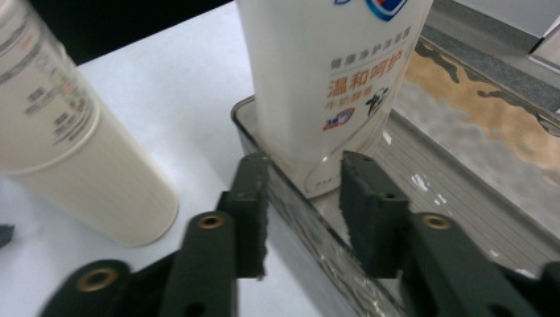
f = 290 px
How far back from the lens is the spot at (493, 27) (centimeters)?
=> About 133.2 cm.
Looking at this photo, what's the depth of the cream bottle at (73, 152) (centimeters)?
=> About 12.3 cm from the camera.
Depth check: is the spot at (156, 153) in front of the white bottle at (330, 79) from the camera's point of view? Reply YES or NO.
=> NO
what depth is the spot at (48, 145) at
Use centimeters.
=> Close to 11.3 cm.
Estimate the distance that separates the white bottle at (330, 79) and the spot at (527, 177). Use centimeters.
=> They're about 17.5 cm apart.
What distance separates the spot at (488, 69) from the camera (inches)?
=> It's roughly 47.3 in from the lens.
